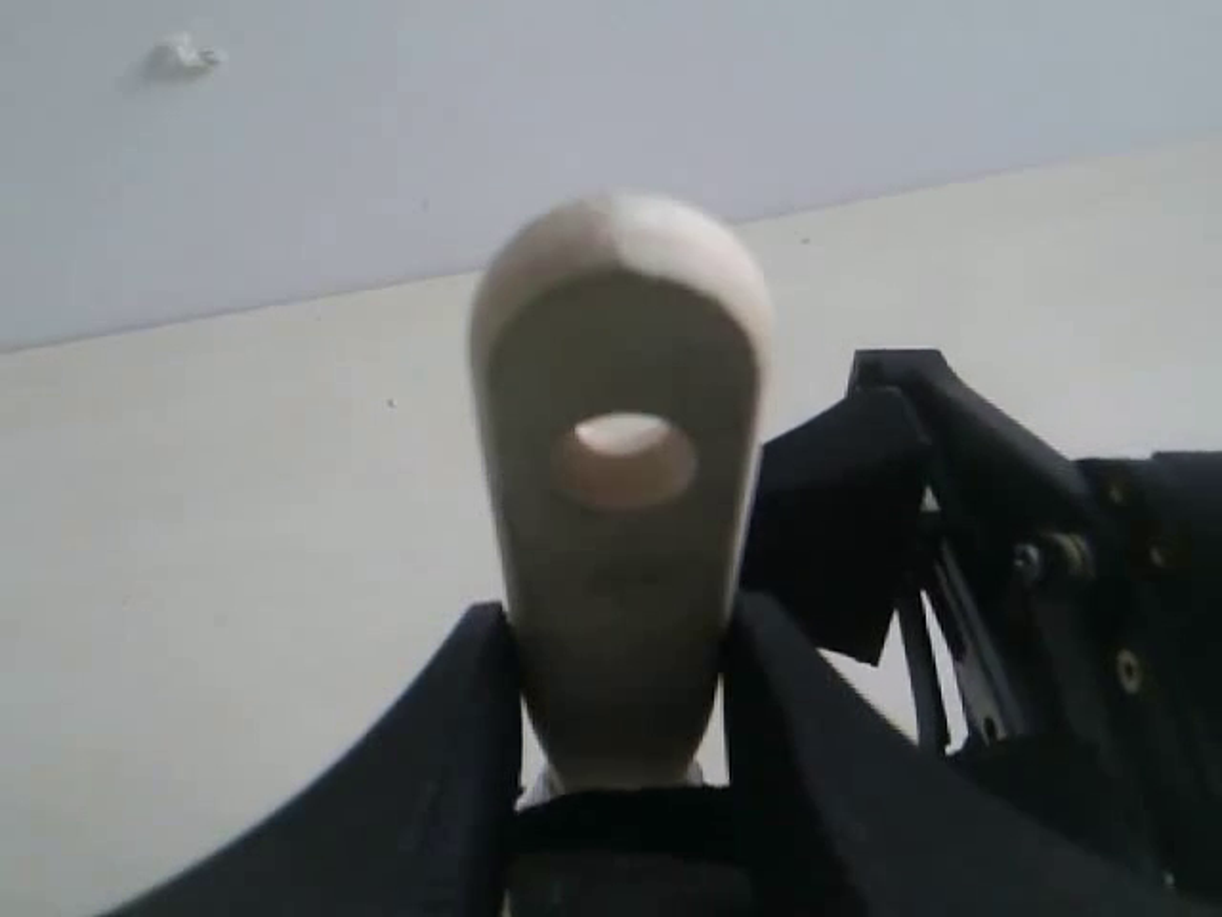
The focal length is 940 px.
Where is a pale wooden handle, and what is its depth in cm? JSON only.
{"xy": [625, 304], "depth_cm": 7.3}
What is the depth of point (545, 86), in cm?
39.8
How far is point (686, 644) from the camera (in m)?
0.106
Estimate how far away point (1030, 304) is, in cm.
49.6
